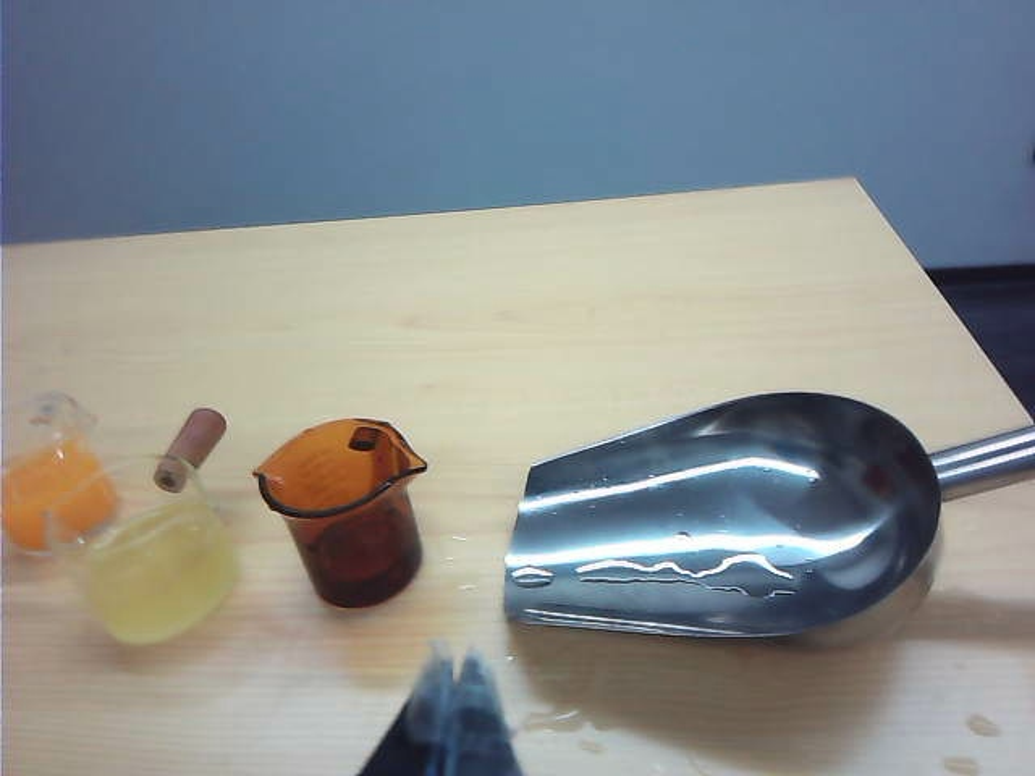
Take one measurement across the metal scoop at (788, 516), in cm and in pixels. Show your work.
Actual size ≈ 16.1 cm
Opposite edges: (519, 502), (939, 525)
Size in pixels = √((939 - 519)² + (525 - 502)²) = 421 px
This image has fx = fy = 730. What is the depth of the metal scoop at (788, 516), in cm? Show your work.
Distance = focal length · actual size / size in pixels = 730 · 16.1 / 421 = 27.9 cm
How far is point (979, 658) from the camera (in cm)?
26.5
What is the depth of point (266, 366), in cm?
48.3
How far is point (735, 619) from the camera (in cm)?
25.7
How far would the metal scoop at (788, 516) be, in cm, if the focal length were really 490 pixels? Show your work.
Distance = focal length · actual size / size in pixels = 490 · 16.1 / 421 = 18.7 cm
